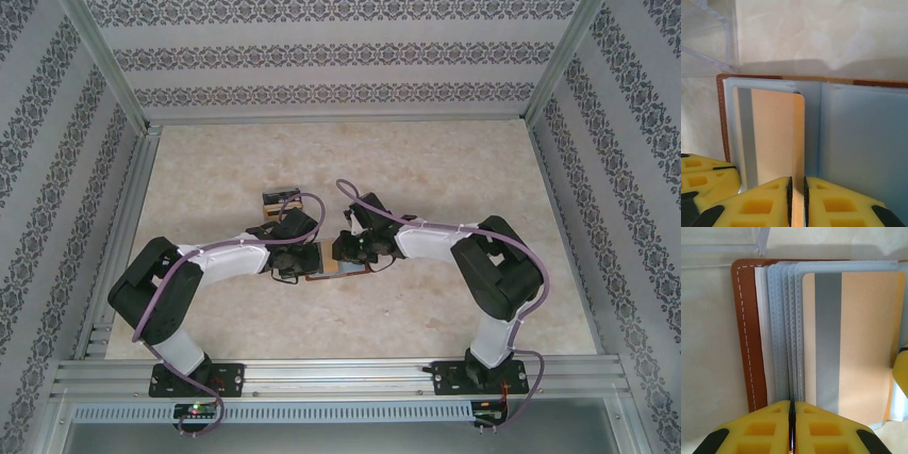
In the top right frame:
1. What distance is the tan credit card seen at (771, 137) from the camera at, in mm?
Around 100 millimetres.
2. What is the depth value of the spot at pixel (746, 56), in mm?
Roughly 123 millimetres.
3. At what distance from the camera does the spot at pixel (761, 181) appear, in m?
Its depth is about 0.114 metres.
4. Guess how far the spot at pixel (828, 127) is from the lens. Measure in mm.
The spot at pixel (828, 127) sits about 79 millimetres away.
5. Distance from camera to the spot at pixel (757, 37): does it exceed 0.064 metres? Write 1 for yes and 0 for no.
1
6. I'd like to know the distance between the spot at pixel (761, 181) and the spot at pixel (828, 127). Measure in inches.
My estimate is 2.4 inches.
